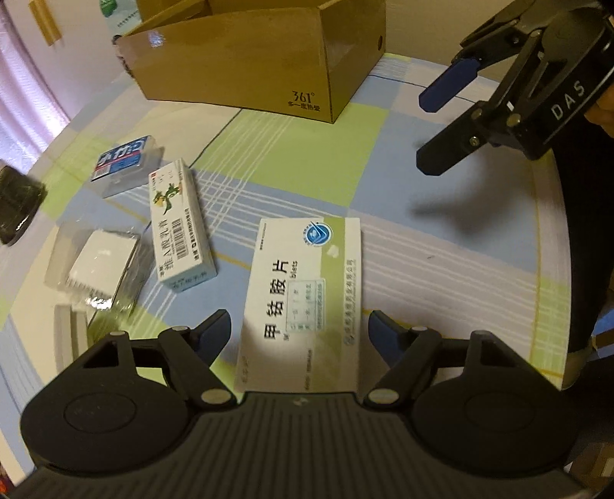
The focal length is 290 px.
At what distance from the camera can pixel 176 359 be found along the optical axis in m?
0.07

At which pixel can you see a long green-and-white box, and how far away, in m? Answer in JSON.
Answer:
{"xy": [180, 227], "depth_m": 0.211}

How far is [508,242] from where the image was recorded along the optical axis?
0.627 feet

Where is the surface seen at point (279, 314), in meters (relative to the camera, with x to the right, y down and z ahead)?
(-0.013, 0.041, 0.167)

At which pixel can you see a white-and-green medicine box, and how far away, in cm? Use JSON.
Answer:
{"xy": [303, 292], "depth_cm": 17.2}

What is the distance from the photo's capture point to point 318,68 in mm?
228

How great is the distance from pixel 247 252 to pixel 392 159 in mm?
154

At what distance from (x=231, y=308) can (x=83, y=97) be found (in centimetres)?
116.8

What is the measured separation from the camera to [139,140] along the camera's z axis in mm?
278

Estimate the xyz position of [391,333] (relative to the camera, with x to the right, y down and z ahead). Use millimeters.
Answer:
(37, 36, 109)

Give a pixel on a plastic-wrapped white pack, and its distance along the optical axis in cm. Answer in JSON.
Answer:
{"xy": [100, 265], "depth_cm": 19.7}

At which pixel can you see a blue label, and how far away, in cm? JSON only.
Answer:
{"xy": [123, 161], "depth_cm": 26.2}

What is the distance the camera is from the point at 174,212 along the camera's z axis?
0.22 meters

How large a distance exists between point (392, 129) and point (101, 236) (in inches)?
11.87

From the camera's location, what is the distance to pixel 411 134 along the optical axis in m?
0.26

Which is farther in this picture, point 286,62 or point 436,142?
point 286,62

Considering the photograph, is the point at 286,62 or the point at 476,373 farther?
the point at 286,62

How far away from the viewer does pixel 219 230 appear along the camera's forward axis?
0.24m

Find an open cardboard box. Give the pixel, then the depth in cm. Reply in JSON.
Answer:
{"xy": [250, 65], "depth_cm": 25.6}

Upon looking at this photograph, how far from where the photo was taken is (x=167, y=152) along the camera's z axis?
0.30 metres

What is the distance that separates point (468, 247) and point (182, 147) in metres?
0.31

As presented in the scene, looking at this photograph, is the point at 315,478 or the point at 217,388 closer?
the point at 315,478
